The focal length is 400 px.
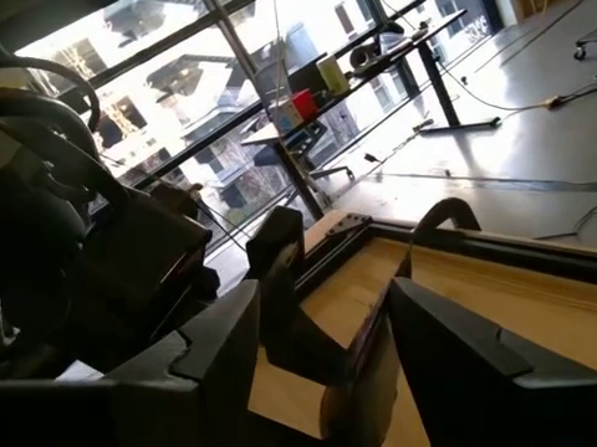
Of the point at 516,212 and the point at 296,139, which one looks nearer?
the point at 516,212

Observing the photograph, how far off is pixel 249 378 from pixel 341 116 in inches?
142.02

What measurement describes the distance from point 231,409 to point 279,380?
406mm

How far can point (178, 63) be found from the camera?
313.8 centimetres

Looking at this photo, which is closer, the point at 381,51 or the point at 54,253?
the point at 54,253

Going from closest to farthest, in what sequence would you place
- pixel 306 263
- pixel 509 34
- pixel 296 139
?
pixel 306 263
pixel 296 139
pixel 509 34

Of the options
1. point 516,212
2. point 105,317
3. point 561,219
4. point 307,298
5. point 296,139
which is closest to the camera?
point 105,317

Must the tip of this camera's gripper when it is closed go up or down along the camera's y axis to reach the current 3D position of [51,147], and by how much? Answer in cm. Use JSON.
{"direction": "up", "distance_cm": 5.2}

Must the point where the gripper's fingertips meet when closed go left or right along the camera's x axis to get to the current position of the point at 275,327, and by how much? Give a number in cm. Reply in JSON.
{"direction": "left", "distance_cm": 2.0}

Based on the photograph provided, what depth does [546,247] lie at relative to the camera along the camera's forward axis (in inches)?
15.47

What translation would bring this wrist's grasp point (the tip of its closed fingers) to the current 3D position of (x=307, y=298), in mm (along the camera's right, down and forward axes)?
(4, 87, 460)

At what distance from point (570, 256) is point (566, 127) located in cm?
237.0

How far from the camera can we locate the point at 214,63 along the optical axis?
3.237 metres

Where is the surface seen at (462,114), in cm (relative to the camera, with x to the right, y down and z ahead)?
(130.3, -86.7, 322.3)

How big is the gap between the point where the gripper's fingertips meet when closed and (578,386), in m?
0.066

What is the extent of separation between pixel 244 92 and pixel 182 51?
22.48 inches

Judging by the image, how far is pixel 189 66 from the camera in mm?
3173

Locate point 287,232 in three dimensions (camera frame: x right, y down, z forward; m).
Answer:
(-0.006, 0.005, 0.220)

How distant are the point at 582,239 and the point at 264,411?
159.2 cm

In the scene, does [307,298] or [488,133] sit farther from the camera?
[488,133]

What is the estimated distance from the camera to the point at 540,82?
2949 millimetres

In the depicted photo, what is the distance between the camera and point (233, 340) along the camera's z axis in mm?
75

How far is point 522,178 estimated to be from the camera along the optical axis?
2.090 metres

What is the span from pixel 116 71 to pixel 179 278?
332.4cm

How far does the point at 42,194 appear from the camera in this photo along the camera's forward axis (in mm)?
176

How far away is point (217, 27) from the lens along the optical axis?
125.70 inches

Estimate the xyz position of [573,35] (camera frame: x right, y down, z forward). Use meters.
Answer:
(2.321, -1.588, 3.397)
